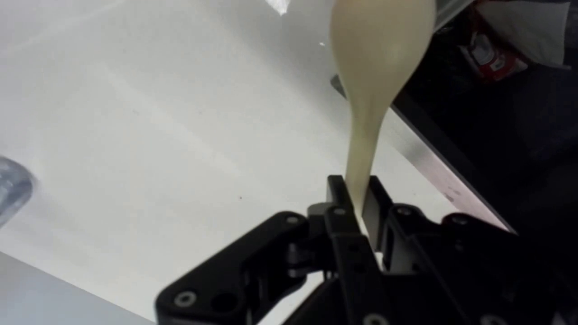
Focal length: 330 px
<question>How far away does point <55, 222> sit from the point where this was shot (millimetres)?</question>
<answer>305 millimetres.</answer>
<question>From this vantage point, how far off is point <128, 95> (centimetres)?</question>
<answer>21.6 centimetres.</answer>
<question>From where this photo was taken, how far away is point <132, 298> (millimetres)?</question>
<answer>378 millimetres.</answer>
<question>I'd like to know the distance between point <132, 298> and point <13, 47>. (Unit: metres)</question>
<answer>0.285 metres.</answer>
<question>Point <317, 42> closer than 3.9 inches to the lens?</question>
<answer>No.</answer>
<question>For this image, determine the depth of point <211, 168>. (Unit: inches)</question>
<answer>9.8 inches.</answer>
